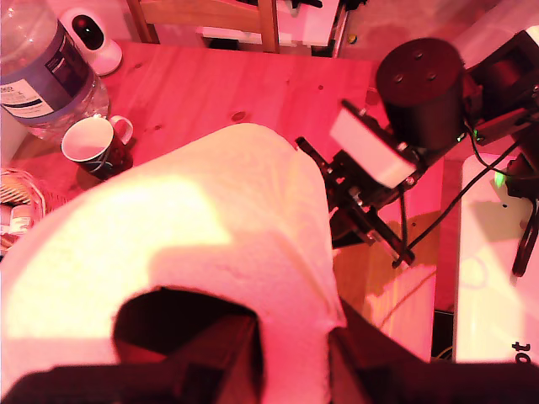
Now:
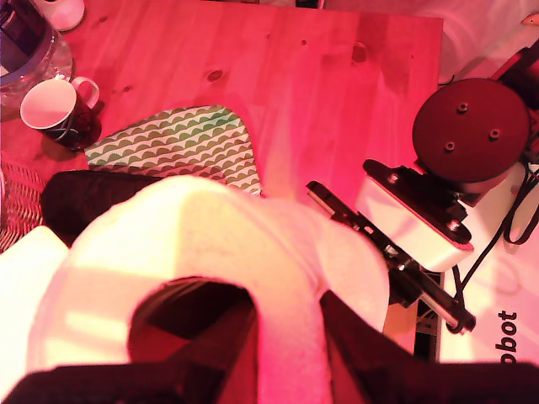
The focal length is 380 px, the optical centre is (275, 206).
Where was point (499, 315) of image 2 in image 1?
[513, 346]
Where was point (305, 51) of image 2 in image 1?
[322, 95]
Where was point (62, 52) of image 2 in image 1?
[101, 94]
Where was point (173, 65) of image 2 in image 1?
[200, 106]
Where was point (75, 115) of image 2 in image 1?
[111, 150]
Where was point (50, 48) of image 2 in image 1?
[90, 90]
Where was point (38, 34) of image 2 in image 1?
[82, 78]
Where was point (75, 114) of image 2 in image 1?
[111, 148]
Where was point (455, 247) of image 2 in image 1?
moved
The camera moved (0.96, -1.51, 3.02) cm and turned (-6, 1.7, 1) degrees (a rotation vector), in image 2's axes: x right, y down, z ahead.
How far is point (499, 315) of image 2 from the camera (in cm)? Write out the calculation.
Match in image 1: (513, 346)
Lens distortion: small
Without the rotation = (513, 346) rotated by (6, -1.7, -1) degrees = (492, 296)
Disparity in y = 296 - 315 = -19 px
Pixels from centre = 296 - 206 = 90 px
Depth = (focal length × move down - pixels from centre × move ahead) / disparity = (380 × (-1.51) - 90 × 3.02) / (-19) = (-573.8 - 271.8) / (-19) = -845.6 / (-19) = 44.5 cm
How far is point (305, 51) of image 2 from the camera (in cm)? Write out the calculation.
Match in image 1: (322, 95)
Lens distortion: small
Without the rotation = (322, 95) rotated by (6, -1.7, -1) degrees = (310, 50)
Disparity in x = 310 - 305 = 5 px, too small to triangulate
Depth by eye ≈ 61.8 cm
